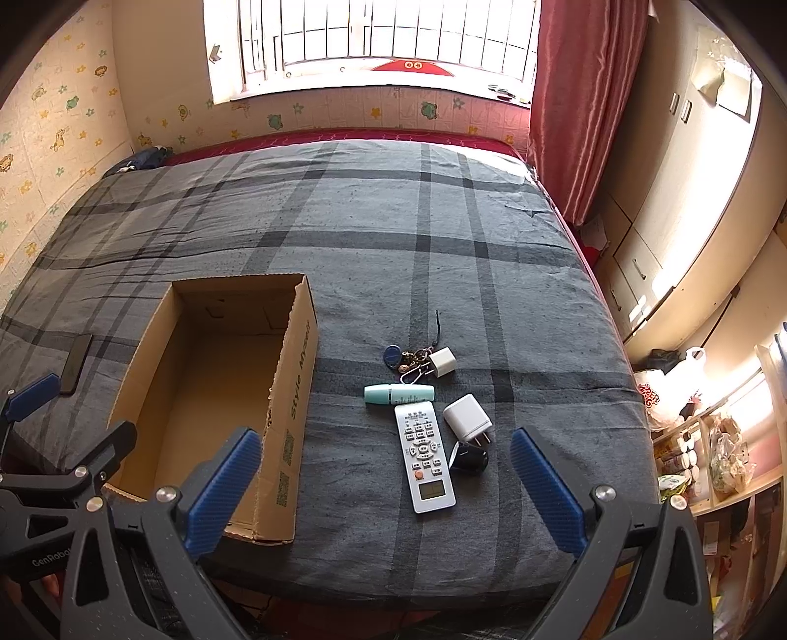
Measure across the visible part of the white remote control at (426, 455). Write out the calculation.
Real size ≈ 4.7 cm
Edge pixels: (404, 460), (444, 452)
Size in the image = √((444 - 404)² + (460 - 452)²) = 41 px
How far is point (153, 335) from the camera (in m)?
0.315
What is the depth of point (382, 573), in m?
0.258
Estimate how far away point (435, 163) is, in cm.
78.0
